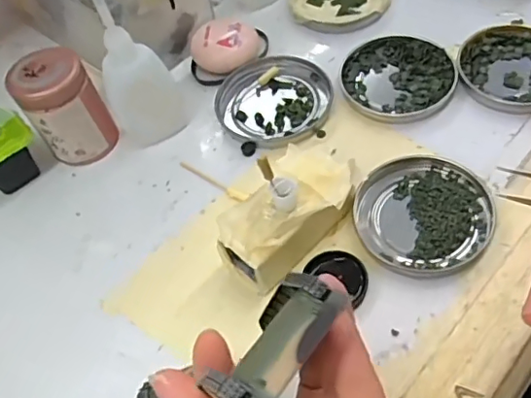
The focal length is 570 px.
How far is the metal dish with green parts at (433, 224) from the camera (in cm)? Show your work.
Edges: (352, 215), (496, 215)
Physical span ≈ 8.3 cm
Span in pixels = 496 - 352 = 144 px
Depth = focal length × physical span / span in pixels = 570 × 8.3 / 144 = 32.9 cm
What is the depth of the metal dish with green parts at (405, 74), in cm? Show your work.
Edges: (339, 77), (458, 77)
Physical span ≈ 8.3 cm
Span in pixels = 458 - 339 = 119 px
Depth = focal length × physical span / span in pixels = 570 × 8.3 / 119 = 39.8 cm
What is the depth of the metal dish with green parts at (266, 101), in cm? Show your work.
Edges: (214, 99), (333, 99)
Physical span ≈ 8.3 cm
Span in pixels = 333 - 214 = 119 px
Depth = focal length × physical span / span in pixels = 570 × 8.3 / 119 = 39.8 cm
